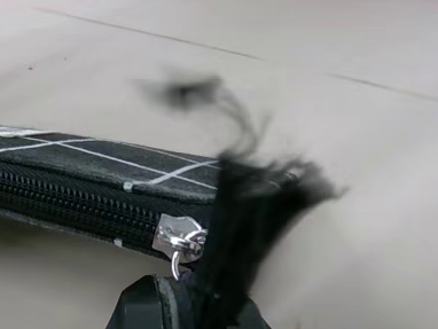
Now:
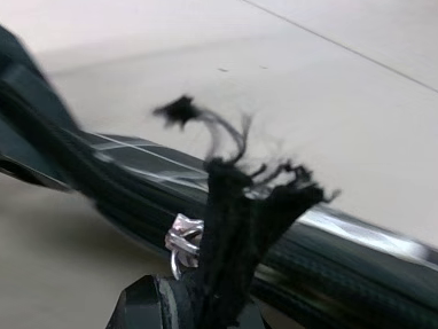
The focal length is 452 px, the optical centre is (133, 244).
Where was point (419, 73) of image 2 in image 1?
[175, 32]
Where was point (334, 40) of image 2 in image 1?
[110, 24]
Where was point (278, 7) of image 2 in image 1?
[66, 10]
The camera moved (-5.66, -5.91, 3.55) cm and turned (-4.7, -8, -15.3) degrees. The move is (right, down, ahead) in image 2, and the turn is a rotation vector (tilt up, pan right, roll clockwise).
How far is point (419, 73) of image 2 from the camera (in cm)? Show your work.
In image 1: (175, 32)
Lens distortion: too large to triangulate
Depth ≈ 27.7 cm
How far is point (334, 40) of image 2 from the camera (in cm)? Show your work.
In image 1: (110, 24)
Lens distortion: small
With the camera's turn undone = (110, 24) rotated by (4.7, 8, 15.3) degrees = (240, -16)
Parallax in x = 240 - 334 = -94 px
Pixels from centre = 240 - 133 = 107 px
Depth = (focal length * move right - pixels from centre * move ahead) / parallax = (452 * (-5.66) - 107 * 3.55) / (-94) = (-2558.32 - 379.85) / (-94) = -2938.17 / (-94) = 31.3 cm
